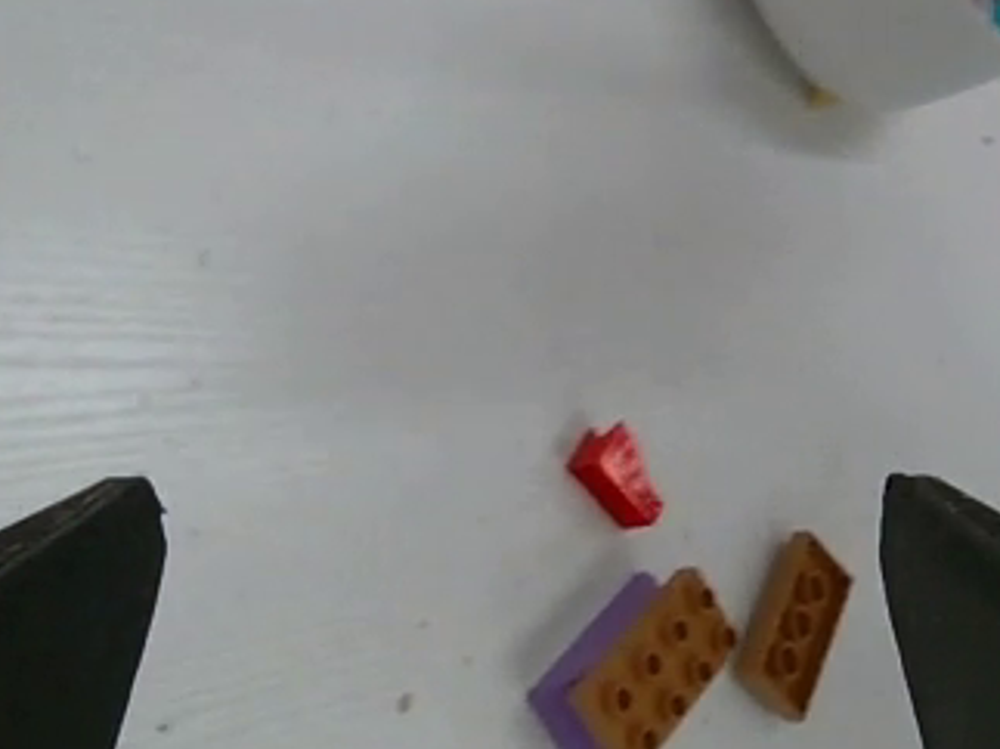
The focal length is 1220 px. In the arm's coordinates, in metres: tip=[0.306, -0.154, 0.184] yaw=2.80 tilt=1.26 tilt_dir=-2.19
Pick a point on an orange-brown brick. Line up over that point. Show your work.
Orange-brown brick: pixel (803, 601)
Going straight down, the gripper lands at: (39, 601)
Gap right in the picture: about 0.274 m
Gap up in the picture: about 0.012 m
Picture right, in the arm's axes = (cos(yaw), sin(yaw)) = (cos(2.80), sin(2.80)) = (-0.942, 0.335)
Picture up, in the arm's axes = (-sin(yaw), cos(yaw)) = (-0.335, -0.942)
Move = gap right * picture right + gap up * picture up = 0.274 * (-0.942, 0.335) + 0.012 * (-0.335, -0.942) = (-0.262, 0.080) m
New position = tip + move = (0.306, -0.154) + (-0.262, 0.080) = (0.044, -0.074) m
Length of the move = sqrt((-0.262)^2 + 0.080^2) = 0.274 m
Lined up already (within 0.02 m)? 0.274 >= 0.02, so no
